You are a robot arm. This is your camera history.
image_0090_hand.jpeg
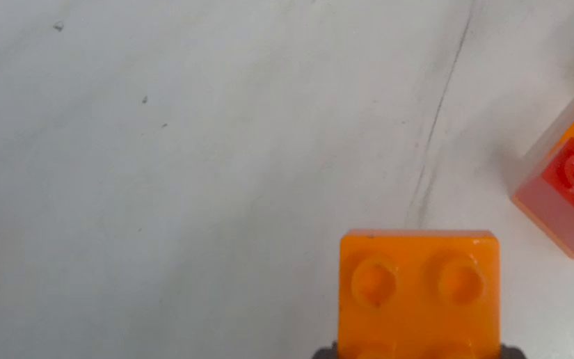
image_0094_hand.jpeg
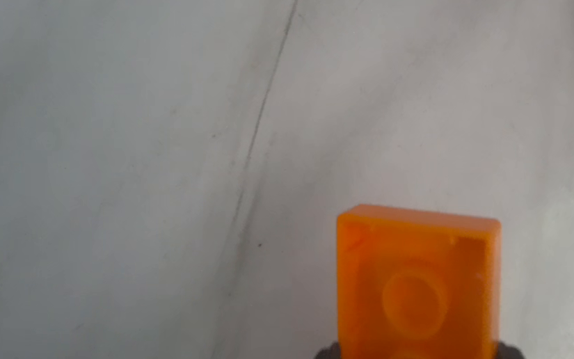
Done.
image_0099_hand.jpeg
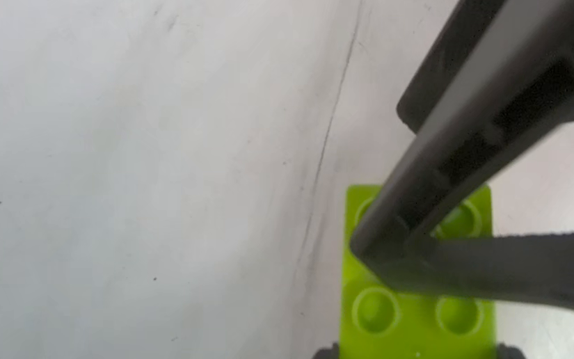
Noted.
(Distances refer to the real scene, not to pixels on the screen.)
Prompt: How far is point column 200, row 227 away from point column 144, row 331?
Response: around 33 millimeters

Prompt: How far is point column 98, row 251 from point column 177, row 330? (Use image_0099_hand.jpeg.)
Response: around 36 millimeters

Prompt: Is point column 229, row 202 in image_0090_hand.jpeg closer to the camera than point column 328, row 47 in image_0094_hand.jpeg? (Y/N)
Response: N

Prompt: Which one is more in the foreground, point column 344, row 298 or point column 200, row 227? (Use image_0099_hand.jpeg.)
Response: point column 344, row 298

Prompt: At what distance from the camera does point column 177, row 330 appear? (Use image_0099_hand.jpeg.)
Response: around 169 millimeters

